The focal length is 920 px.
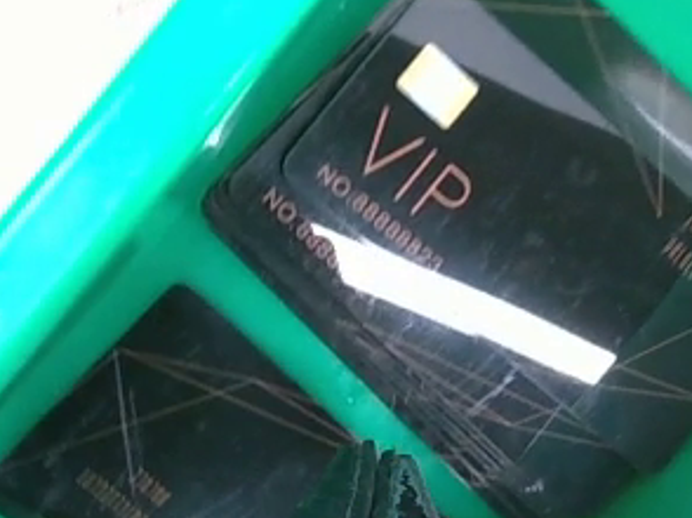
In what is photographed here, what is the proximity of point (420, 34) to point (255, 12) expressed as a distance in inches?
2.31

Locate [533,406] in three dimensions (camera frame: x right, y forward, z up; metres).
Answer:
(0.032, 0.153, -0.025)

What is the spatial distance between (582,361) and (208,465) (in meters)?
0.072

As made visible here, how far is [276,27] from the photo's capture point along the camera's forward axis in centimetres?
9.1

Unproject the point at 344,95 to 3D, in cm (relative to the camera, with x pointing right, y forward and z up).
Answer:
(0.0, 14.4, 2.5)

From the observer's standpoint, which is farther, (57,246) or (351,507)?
(351,507)

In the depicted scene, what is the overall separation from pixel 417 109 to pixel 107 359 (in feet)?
0.236

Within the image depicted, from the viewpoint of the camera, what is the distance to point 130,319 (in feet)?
0.553

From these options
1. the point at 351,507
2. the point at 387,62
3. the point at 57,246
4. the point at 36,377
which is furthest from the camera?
the point at 36,377

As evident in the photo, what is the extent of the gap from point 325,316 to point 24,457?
0.206ft

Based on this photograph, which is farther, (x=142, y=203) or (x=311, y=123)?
(x=311, y=123)

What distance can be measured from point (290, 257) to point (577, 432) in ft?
0.188

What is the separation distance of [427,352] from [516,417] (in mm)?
20

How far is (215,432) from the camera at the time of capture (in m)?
0.171

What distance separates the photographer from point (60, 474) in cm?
16.9

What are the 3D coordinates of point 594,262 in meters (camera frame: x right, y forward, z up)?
(0.042, 0.151, -0.001)

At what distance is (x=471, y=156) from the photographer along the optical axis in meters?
0.147

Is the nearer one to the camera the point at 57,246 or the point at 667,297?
the point at 57,246

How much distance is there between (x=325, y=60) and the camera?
15.9 centimetres

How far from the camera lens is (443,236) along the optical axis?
14.8 centimetres

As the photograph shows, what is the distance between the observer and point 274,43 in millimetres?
91

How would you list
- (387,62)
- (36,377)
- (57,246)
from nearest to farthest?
1. (57,246)
2. (387,62)
3. (36,377)

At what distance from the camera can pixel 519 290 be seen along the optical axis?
0.150m
